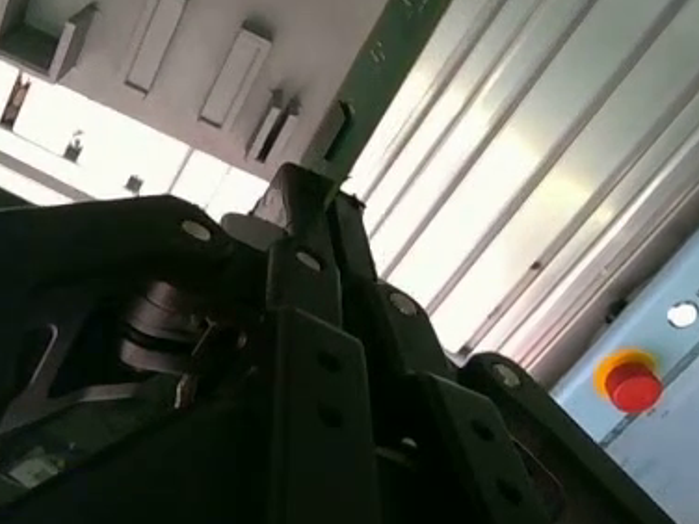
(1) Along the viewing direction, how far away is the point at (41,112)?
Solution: 15.6 inches
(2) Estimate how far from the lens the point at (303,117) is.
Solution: 15.8 inches
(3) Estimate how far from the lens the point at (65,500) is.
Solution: 2.5 inches
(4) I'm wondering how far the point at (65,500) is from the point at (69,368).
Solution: 1.5 inches
